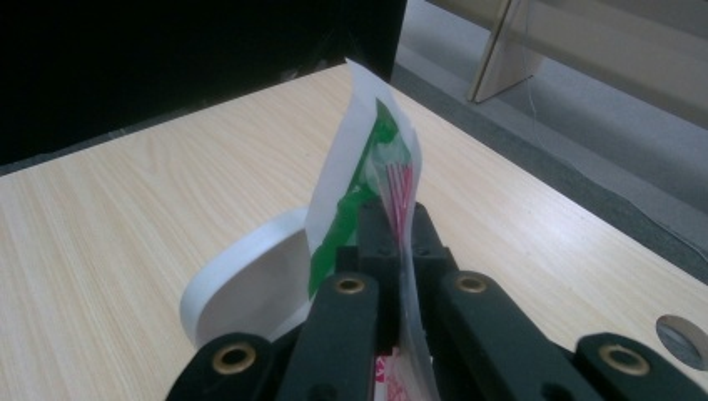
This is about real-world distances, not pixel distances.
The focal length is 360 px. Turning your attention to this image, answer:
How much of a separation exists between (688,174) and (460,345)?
207.6cm

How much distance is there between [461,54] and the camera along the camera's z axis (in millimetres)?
2137

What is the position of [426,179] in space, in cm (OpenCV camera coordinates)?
(8.6, -2.5, 42.9)

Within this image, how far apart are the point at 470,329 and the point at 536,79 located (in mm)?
2306

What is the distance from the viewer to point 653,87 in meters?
1.280

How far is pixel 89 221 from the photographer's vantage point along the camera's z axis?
345 millimetres

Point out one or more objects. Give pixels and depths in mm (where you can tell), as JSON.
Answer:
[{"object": "light wood table", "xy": [126, 218], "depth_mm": 352}, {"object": "clear plastic bag", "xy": [399, 189]}, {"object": "white packet", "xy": [354, 157], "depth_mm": 121}, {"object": "pale shelf leg", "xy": [501, 50], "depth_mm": 1607}]

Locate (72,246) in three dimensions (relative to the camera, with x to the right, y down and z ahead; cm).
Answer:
(-25.4, 4.1, 32.6)

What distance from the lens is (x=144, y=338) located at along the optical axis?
278 millimetres

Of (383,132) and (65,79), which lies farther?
(65,79)

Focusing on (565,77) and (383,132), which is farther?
(565,77)

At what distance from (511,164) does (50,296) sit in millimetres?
497

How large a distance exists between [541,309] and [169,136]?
1.453 feet

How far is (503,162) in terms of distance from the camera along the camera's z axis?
1.528ft

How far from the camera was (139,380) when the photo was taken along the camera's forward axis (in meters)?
0.258

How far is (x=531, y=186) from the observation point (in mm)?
439

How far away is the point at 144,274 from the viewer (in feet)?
1.029

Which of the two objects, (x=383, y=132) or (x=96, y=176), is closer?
(x=383, y=132)
